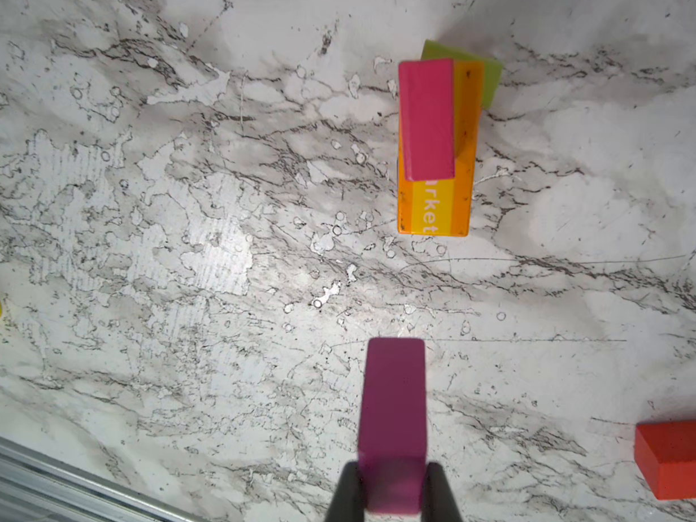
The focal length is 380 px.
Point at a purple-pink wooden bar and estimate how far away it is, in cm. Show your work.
Pixel: (394, 407)
Endpoints: (359, 426), (426, 426)
Span in the image = 426 - 359 = 67 px
True span: about 1.5 cm
Distance from the camera = focal length * true span / span in the image = 380 * 1.5 / 67 = 8.5 cm
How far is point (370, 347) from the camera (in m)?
0.098
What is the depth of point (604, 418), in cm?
24.7
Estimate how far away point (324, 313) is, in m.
0.236
